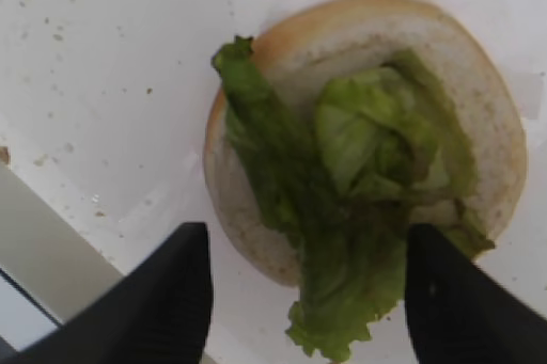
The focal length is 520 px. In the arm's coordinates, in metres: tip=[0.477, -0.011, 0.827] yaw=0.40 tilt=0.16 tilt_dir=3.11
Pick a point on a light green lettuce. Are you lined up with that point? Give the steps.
Light green lettuce: at (360, 190)
Spot straight below the gripper: (313, 246)
Offset right in the image: about 0.011 m
Offset up in the image: about 0.011 m
Image right, in the arm's axes = (cos(yaw), sin(yaw)) = (cos(0.40), sin(0.40)) = (0.921, 0.389)
Image up, in the arm's axes = (-sin(yaw), cos(yaw)) = (-0.389, 0.921)
Move = offset right * image right + offset up * image up = 0.011 * (0.921, 0.389) + 0.011 * (-0.389, 0.921) = (0.006, 0.014) m
Goal = tip + move = (0.477, -0.011) + (0.006, 0.014) = (0.483, 0.003) m
Distance to move = sqrt(0.006^2 + 0.014^2) = 0.015 m
Lined up (within 0.02 m)? 0.015 < 0.02, so yes
